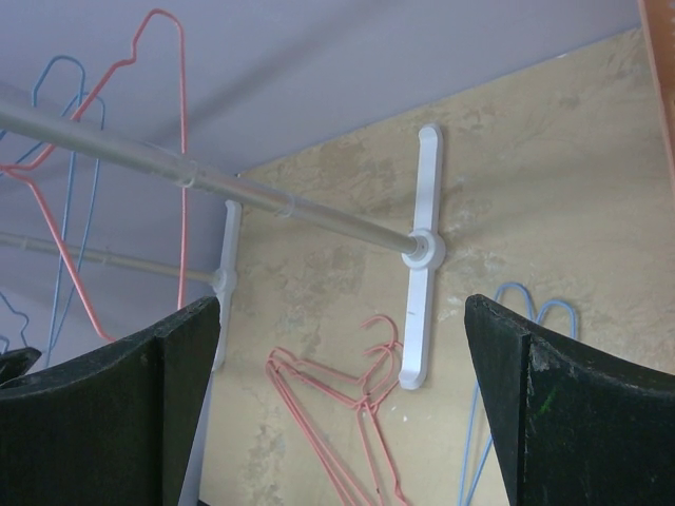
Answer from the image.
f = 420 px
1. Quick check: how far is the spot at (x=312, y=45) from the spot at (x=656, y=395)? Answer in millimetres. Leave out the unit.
592
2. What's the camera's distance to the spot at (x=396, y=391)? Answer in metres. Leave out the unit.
0.582
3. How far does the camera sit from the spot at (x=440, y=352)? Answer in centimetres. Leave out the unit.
54.9
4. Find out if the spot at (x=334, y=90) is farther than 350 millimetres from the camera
yes
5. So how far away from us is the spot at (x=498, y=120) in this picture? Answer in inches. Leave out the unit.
22.0
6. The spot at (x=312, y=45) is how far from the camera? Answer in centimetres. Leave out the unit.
55.7
